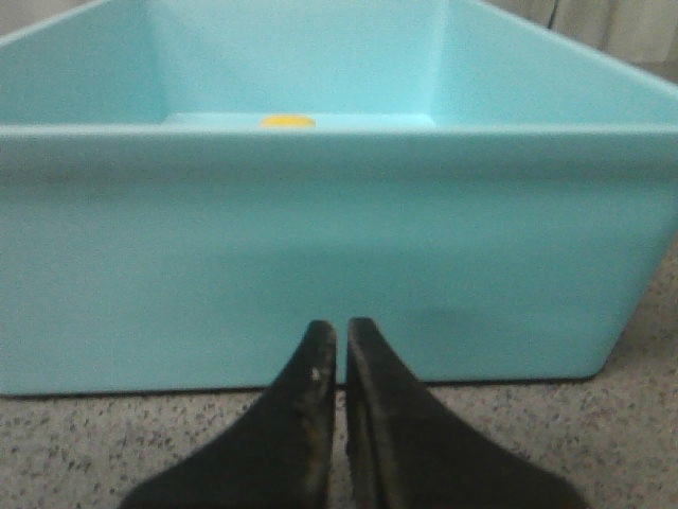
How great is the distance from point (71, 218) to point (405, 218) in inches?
3.44

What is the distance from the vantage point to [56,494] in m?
0.152

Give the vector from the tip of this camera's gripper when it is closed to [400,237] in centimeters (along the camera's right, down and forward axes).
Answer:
(1.8, -3.2, 3.0)

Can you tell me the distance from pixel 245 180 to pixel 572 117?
151mm

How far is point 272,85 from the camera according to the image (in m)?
0.419

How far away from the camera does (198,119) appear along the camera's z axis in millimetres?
414

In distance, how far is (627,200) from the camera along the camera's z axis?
0.473 feet

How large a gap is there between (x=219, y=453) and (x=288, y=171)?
81 millimetres

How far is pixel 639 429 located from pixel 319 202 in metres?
0.136

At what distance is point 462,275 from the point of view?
0.155 m

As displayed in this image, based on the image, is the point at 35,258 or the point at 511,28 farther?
the point at 511,28

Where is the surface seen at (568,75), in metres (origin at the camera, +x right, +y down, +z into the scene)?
(0.097, -0.066, 0.223)

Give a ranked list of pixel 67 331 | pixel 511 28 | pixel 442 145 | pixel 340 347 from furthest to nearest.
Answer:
pixel 511 28
pixel 67 331
pixel 442 145
pixel 340 347

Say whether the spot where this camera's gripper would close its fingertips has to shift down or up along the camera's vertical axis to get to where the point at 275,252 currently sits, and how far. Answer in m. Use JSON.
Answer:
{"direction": "up", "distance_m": 0.028}

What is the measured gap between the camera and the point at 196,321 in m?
0.159

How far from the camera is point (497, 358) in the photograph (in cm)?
17.8

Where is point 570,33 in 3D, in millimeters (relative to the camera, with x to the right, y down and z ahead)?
(273, -237, 625)

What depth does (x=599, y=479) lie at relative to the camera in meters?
0.161

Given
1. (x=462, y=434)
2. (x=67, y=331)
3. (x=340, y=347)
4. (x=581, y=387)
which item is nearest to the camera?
(x=462, y=434)

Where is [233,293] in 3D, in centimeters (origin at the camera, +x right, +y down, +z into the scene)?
(-3.1, 1.8, 15.3)

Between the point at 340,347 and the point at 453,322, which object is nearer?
the point at 340,347

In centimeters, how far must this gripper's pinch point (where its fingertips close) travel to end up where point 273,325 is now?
5.0

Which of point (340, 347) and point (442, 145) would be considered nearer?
point (340, 347)

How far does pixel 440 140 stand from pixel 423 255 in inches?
1.41

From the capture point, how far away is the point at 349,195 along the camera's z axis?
137 mm

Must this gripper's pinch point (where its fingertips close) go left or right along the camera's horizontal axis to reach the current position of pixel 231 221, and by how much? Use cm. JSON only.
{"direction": "left", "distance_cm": 2.8}

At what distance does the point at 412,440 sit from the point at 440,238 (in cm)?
8.7
